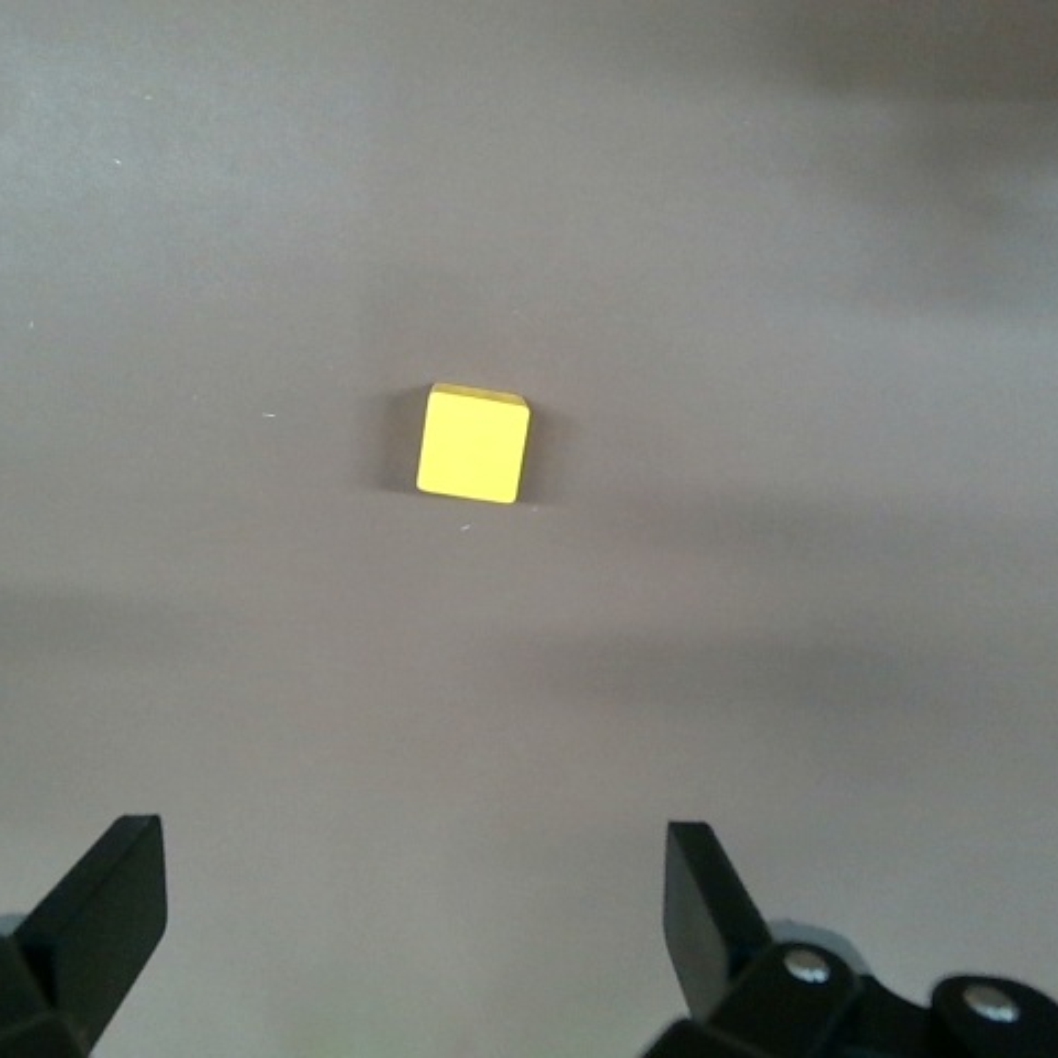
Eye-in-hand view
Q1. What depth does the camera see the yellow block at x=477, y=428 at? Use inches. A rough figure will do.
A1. 16 in

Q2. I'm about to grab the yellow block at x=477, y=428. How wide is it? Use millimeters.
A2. 48 mm

